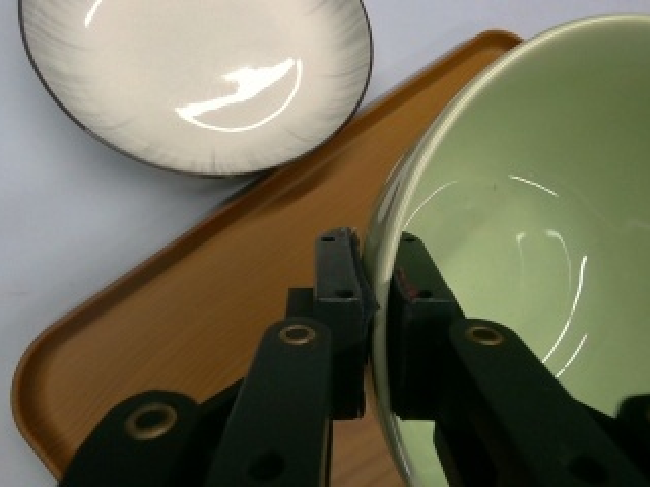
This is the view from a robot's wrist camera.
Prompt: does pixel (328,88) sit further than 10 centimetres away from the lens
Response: Yes

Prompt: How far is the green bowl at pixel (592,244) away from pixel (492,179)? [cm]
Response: The vector from the green bowl at pixel (592,244) to pixel (492,179) has a length of 4.9 centimetres.

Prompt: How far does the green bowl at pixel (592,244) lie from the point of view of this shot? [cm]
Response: The green bowl at pixel (592,244) sits 17.2 centimetres from the camera.

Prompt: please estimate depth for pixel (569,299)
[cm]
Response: The camera sees pixel (569,299) at a depth of 17.5 centimetres.

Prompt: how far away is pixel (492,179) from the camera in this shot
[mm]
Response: In this image, the depth of pixel (492,179) is roughly 164 millimetres.

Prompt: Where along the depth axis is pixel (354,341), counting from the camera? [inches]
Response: In camera coordinates, pixel (354,341) has a depth of 3.1 inches.

